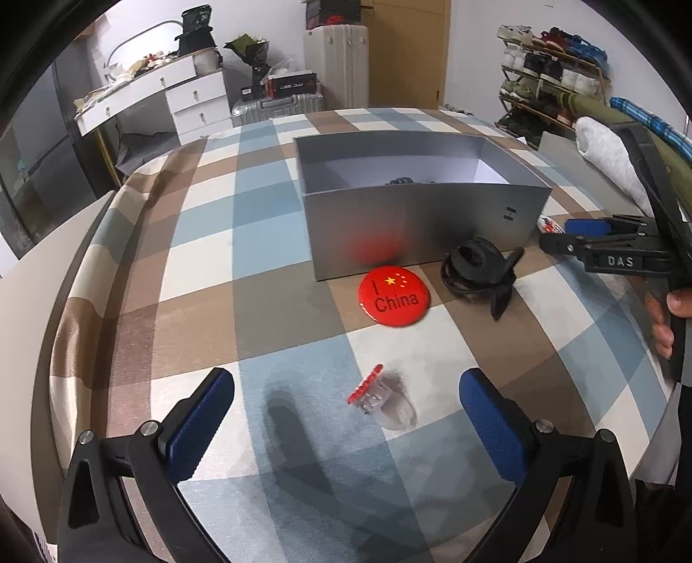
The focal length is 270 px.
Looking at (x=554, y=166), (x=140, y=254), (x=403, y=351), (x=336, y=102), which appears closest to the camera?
(x=403, y=351)

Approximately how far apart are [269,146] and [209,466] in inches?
15.18

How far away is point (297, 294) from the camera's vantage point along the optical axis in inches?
6.62

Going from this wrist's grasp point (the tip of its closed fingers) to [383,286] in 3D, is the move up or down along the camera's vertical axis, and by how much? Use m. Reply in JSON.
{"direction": "up", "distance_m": 0.041}

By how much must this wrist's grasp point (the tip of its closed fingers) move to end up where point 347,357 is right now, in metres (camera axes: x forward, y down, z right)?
(0.011, -0.001, 0.001)

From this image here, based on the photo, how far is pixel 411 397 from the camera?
12.7 cm

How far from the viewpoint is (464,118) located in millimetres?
467

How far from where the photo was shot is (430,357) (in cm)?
14.0

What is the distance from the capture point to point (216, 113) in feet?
3.68

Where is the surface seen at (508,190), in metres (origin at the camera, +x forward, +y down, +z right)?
(0.141, -0.069, 0.106)

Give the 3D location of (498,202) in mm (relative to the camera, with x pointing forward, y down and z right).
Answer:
(149, -62, 102)

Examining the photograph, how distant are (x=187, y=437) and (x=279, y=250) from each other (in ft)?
0.49

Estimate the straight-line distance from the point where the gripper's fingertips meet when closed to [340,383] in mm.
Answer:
11

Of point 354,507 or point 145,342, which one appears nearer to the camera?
point 354,507

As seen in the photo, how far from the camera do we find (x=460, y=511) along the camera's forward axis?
87 millimetres

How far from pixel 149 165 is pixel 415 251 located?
16.51 inches

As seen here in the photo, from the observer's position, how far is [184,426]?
2.58 inches

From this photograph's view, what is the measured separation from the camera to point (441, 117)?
45.4 centimetres

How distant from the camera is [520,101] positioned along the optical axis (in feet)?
3.18

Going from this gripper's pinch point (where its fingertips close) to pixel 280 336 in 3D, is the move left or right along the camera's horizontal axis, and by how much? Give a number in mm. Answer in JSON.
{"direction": "left", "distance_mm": 38}

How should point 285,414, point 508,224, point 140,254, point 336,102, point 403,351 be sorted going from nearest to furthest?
point 285,414 < point 403,351 < point 508,224 < point 140,254 < point 336,102

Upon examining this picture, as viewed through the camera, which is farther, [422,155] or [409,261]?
[422,155]

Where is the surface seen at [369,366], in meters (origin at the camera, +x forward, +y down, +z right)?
(0.138, 0.037, 0.013)

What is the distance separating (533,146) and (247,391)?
5.597 feet

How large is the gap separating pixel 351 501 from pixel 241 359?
9.6 centimetres

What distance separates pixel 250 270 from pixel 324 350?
0.08m

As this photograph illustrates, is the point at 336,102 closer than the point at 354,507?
No
